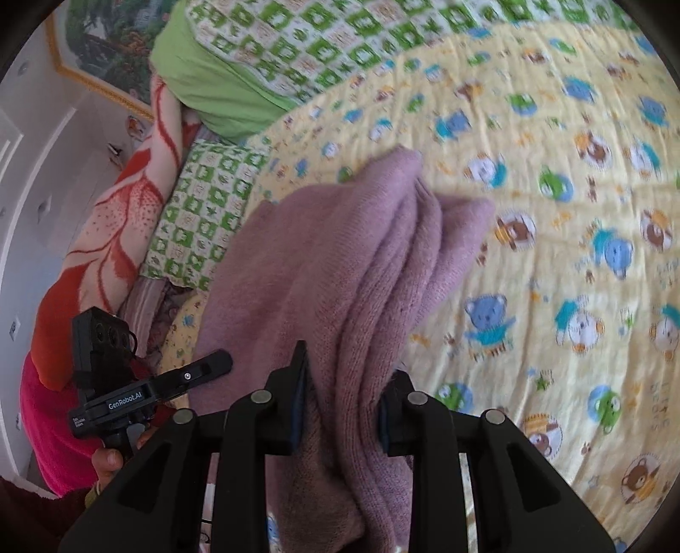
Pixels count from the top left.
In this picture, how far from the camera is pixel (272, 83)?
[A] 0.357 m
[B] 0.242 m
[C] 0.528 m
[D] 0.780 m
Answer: A
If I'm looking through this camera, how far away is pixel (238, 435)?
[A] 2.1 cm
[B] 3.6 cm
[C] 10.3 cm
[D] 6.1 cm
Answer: D
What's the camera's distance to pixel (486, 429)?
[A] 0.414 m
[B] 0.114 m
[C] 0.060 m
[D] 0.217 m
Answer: C
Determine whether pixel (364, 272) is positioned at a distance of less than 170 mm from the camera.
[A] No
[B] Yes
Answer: B
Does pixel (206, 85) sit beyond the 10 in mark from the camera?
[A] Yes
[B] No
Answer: A
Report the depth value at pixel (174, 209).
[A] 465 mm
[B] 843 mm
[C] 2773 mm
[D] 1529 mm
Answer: A
